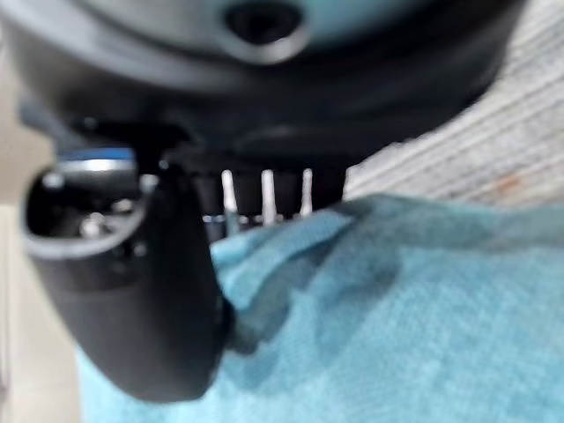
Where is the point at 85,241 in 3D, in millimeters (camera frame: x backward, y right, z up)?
(-63, -47, -5)

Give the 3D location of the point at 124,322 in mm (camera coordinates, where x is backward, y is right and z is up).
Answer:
(-75, -44, -29)

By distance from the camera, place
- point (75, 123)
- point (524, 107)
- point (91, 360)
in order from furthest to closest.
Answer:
point (524, 107) > point (91, 360) > point (75, 123)

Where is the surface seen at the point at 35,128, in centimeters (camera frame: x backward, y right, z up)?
(-6.4, -6.0, 2.3)

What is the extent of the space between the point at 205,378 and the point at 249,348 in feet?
0.06

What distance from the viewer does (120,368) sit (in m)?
0.08

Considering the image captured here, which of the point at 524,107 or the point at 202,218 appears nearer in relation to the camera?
the point at 202,218

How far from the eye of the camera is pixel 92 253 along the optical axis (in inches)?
2.44

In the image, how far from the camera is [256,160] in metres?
0.08

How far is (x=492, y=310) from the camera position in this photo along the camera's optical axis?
8.6 cm

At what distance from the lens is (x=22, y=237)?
6.2 centimetres

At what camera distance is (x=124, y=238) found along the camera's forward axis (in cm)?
6.5

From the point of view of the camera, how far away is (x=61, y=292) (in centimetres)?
6.7

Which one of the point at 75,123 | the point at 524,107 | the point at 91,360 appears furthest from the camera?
the point at 524,107

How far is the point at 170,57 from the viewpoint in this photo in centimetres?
4.5

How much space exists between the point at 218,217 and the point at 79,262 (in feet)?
0.23

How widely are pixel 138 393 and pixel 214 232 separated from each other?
0.07m

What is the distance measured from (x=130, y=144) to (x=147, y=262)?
0.03 m

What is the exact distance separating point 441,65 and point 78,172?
0.273ft

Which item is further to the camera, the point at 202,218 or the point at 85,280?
the point at 202,218

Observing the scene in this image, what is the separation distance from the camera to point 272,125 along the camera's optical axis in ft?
0.20

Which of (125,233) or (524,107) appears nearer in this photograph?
(125,233)

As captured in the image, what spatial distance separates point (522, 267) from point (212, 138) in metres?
0.10
